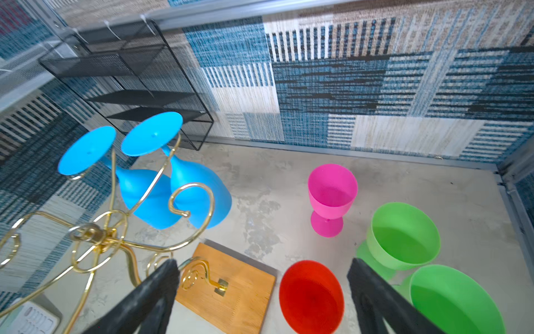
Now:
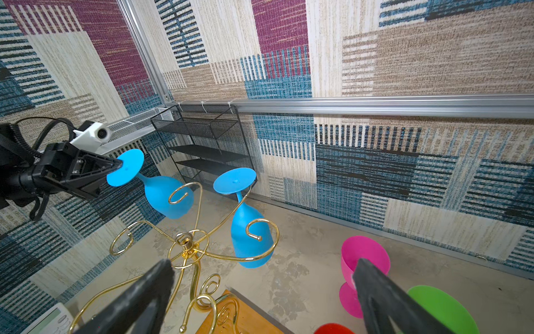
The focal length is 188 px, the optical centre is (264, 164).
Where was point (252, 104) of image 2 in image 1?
[176, 13]
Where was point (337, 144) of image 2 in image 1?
[297, 59]
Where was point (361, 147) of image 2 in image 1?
[325, 58]
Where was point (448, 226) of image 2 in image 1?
[412, 134]
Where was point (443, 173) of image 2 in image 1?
[414, 76]
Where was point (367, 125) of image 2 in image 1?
[331, 25]
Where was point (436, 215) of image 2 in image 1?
[402, 124]
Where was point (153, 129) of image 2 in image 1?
[50, 75]
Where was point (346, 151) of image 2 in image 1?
[308, 66]
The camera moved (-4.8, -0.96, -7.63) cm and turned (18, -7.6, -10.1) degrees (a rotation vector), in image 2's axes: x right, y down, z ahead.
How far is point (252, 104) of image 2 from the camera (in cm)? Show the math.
In image 1: (176, 13)
Lens distortion: small, but non-square pixels can throw off triangulation
Depth by eye ~ 56.4 cm
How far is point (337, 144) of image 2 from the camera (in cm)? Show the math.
In image 1: (297, 59)
Lens distortion: small, but non-square pixels can throw off triangulation
Depth by eye ~ 54.4 cm
